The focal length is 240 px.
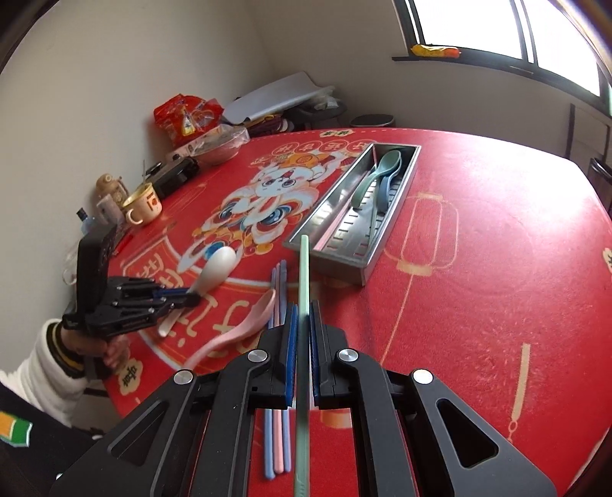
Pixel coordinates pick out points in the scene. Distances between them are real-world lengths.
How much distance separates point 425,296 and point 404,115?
4.036ft

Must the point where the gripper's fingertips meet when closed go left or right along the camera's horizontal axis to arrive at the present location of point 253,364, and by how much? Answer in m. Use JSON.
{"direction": "left", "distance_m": 0.018}

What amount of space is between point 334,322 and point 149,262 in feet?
1.242

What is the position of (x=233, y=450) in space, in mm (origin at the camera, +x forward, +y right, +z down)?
(40, -16, 46)

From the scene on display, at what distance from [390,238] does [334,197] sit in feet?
0.310

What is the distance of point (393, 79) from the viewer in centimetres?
91.8

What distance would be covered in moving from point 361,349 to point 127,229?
70.7 centimetres

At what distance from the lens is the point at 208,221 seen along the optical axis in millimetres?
430

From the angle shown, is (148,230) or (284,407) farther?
(148,230)

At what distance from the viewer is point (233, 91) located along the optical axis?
102.0cm

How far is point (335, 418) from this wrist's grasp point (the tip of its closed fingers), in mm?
98

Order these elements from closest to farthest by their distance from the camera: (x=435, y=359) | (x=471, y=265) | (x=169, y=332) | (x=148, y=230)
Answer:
(x=435, y=359), (x=471, y=265), (x=169, y=332), (x=148, y=230)

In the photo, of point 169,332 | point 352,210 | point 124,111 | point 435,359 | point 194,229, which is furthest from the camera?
point 124,111

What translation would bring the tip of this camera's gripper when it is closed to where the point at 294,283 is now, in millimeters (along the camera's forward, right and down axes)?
(134, -9, -4)

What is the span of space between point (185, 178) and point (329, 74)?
103.0 centimetres

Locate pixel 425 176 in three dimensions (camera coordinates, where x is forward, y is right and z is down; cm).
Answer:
(34.1, 20.7, -13.0)

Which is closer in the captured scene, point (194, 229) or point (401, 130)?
point (194, 229)

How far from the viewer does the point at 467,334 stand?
0.162 metres

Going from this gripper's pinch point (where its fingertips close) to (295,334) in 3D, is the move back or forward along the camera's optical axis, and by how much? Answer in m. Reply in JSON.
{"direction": "back", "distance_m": 0.032}

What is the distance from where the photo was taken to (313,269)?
26.2 cm

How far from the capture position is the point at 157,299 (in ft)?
0.781

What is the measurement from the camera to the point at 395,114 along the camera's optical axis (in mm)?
1059

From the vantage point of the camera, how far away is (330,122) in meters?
1.159

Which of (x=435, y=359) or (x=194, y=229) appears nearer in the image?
(x=435, y=359)

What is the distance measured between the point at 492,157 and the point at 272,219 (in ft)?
1.503

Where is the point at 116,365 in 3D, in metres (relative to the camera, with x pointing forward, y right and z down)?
(0.232, -0.265, 0.160)

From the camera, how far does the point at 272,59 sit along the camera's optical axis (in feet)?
3.690
